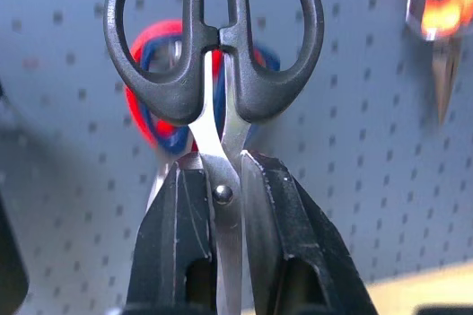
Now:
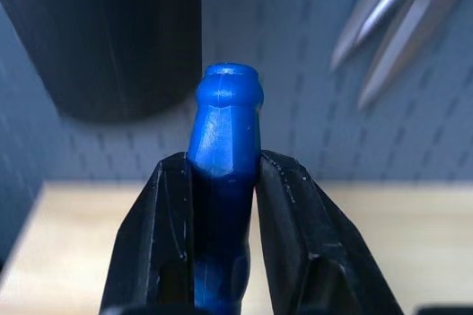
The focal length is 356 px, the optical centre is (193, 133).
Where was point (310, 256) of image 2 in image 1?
on the gripper
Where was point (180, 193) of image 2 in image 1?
on the gripper
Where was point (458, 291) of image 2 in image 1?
out of view
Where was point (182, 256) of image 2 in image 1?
on the gripper
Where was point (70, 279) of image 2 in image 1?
out of view
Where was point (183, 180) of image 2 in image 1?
on the gripper
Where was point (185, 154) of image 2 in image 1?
on the gripper
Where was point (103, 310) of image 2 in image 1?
on the gripper
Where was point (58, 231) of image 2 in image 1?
out of view
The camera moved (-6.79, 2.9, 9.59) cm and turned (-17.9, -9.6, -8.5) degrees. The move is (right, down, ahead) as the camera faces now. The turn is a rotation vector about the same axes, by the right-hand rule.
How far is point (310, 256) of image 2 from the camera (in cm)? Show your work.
Same point in image 1: it moves with the camera, so can't triangulate
Estimated depth ≈ 6.4 cm
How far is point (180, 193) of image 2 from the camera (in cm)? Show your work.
Same point in image 1: it moves with the camera, so can't triangulate
Estimated depth ≈ 8.0 cm
